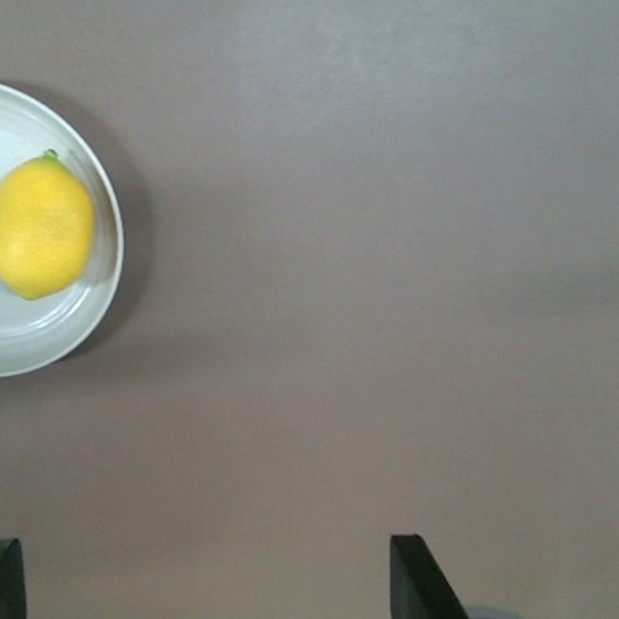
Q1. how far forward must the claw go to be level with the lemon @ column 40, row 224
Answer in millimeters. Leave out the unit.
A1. 217

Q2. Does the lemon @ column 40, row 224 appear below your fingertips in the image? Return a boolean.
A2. False

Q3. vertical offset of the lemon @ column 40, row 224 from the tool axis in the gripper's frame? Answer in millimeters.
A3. up 92

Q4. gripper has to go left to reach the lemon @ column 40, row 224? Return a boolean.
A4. True

